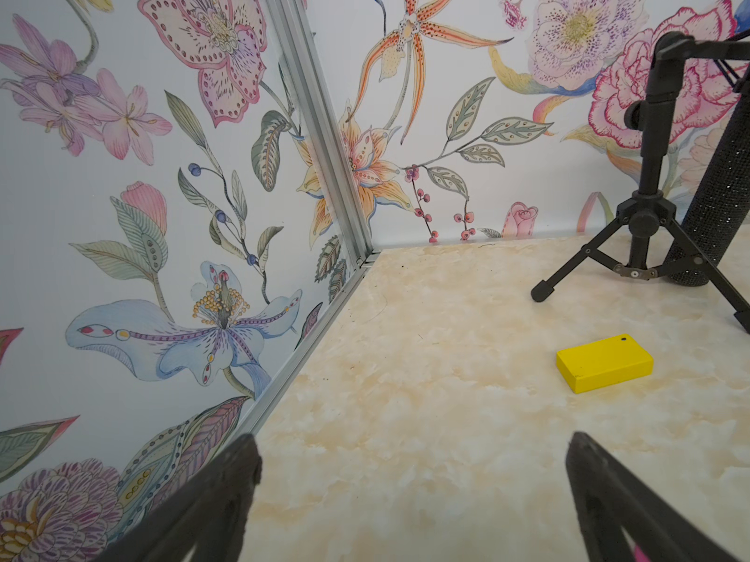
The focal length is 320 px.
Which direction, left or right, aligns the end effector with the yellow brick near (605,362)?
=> right
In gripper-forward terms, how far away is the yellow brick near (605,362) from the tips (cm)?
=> 12.3
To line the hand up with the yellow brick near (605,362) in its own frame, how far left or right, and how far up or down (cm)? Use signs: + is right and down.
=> (14.5, 7.7)
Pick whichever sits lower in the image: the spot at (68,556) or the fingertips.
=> the spot at (68,556)
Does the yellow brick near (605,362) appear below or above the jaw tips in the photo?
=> above
